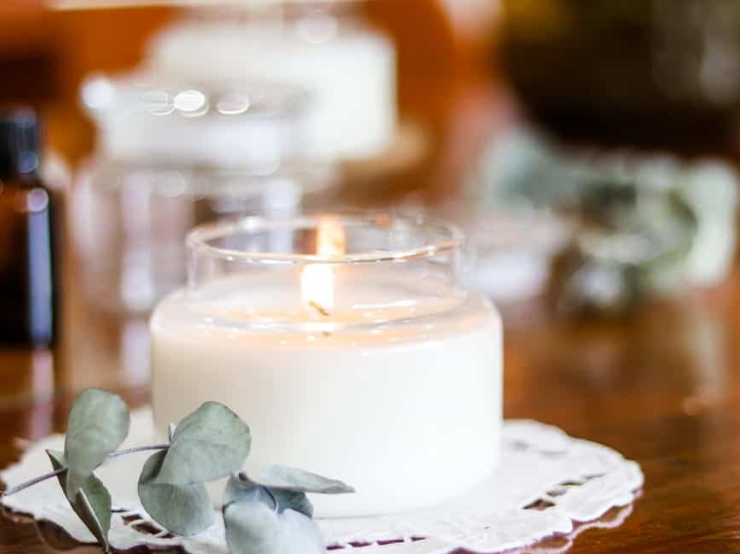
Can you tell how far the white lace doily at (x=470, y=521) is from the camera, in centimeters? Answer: ~59.9 centimeters
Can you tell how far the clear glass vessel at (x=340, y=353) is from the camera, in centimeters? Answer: ~58.8 centimeters
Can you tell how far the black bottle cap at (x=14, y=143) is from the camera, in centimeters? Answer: ~78.7 centimeters
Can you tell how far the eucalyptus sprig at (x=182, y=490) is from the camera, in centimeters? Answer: ~57.3 centimeters
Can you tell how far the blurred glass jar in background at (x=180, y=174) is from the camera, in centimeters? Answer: ~93.2 centimeters
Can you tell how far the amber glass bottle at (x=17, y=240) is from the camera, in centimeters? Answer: ~80.4 centimeters
